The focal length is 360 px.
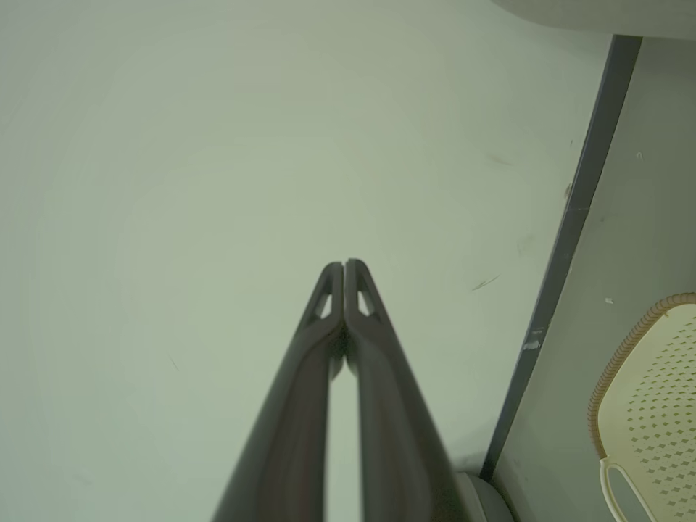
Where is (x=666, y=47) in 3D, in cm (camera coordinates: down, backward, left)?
(-26.0, -43.8, -38.8)

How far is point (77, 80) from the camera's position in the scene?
1.322ft

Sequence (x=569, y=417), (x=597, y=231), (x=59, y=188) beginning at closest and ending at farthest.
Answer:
(x=59, y=188) < (x=597, y=231) < (x=569, y=417)

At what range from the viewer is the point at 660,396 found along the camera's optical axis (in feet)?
1.558

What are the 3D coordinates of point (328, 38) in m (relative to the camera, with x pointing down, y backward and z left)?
(-0.271, -0.431, 0.024)

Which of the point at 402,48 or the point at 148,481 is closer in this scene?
the point at 402,48

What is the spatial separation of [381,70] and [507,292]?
0.528 meters

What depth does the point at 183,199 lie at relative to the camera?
523 millimetres

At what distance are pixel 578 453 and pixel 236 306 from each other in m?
0.717

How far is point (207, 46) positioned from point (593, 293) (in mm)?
695

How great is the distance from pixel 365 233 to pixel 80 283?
0.473 metres

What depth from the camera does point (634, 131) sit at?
1.650 feet

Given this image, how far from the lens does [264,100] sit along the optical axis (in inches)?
18.16

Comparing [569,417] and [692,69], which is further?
[569,417]

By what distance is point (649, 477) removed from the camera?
0.429 meters

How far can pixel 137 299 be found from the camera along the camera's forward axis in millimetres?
584

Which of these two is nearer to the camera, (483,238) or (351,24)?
(351,24)

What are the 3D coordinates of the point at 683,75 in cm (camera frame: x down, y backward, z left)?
(-21.7, -42.4, -39.3)

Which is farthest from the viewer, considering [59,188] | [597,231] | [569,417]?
[569,417]

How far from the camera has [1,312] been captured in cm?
54.3

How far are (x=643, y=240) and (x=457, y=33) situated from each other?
0.382 meters

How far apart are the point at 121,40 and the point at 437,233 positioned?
0.532 m

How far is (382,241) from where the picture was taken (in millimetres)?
637
